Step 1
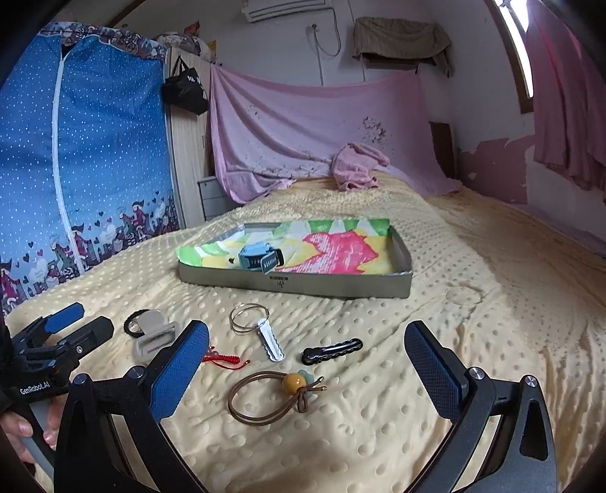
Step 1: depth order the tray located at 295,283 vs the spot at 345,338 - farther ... the tray located at 295,283
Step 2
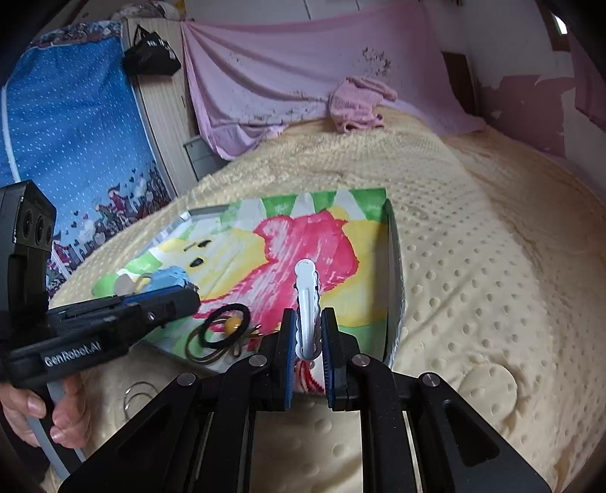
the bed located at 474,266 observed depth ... 18.9 cm
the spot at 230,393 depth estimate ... 6.1 cm
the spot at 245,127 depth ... 111.0 cm
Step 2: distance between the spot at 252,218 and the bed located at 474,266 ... 30.0 cm
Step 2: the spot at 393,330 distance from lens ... 14.0 cm
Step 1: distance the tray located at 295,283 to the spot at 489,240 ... 63.3 cm
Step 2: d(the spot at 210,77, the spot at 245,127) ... 54.3 cm
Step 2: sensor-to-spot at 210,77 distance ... 108.8 cm
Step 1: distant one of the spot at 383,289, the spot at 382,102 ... the spot at 382,102
